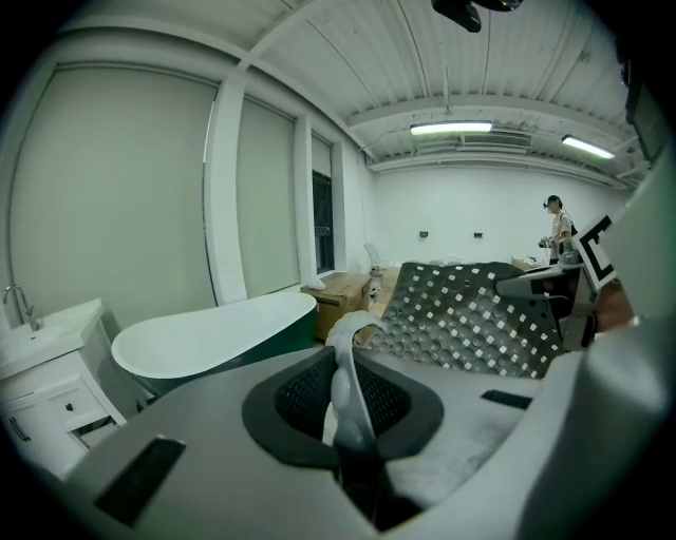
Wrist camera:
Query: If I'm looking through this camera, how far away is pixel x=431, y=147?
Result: 2459 millimeters
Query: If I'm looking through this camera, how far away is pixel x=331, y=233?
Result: 2669 millimeters
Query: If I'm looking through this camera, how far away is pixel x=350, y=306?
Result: 1317 millimeters
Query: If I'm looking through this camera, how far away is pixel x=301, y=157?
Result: 1656 millimeters
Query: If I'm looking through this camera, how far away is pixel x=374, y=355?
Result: 92 millimeters
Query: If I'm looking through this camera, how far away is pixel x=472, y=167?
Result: 2377 millimeters
